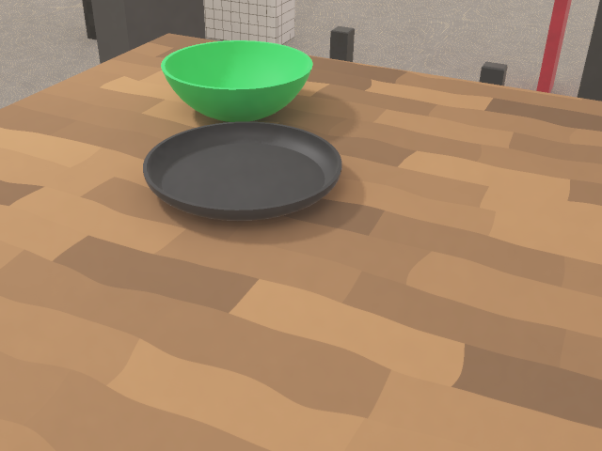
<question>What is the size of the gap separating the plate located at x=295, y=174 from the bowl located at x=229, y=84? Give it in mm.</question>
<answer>14 millimetres</answer>
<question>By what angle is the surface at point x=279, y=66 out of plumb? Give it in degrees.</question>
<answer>30 deg</answer>
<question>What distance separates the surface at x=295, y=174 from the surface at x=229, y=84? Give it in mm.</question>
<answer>171 millimetres</answer>
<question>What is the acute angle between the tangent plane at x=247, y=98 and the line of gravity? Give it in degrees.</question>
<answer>23 deg</answer>
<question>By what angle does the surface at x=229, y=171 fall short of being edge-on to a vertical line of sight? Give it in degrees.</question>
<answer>90 deg</answer>
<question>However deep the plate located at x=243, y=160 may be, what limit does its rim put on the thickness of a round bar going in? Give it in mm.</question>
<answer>126 millimetres</answer>
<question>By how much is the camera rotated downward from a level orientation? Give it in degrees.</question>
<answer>32 deg</answer>
